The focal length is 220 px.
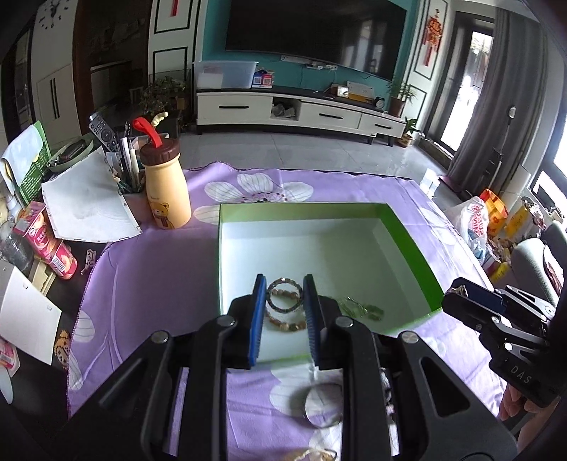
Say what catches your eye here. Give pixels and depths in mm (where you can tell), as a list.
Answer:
- brown bead bracelet [285, 325]
- thin chain [361, 309]
- purple tabletop [149, 284]: 254 mm

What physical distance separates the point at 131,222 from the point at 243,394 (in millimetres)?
285

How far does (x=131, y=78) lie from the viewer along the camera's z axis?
7.015 feet

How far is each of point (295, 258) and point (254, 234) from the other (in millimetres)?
72

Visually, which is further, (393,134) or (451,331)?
(393,134)

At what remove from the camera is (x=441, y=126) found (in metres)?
2.159

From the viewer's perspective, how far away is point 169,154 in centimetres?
25.7

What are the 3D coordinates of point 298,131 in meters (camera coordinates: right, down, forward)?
(0.135, -0.836, 1.830)

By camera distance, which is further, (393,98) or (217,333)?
(393,98)

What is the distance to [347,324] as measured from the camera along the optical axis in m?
0.077

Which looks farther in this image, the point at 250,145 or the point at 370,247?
the point at 250,145

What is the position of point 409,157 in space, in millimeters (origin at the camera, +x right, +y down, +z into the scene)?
(1403, -743, 2047)

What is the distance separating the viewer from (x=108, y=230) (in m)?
0.240

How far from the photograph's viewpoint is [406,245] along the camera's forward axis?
0.984ft

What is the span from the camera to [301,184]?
0.479 meters

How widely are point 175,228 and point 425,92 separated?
2.923 metres

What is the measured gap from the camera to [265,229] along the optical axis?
33.4cm

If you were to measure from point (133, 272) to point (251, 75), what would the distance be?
5.372ft
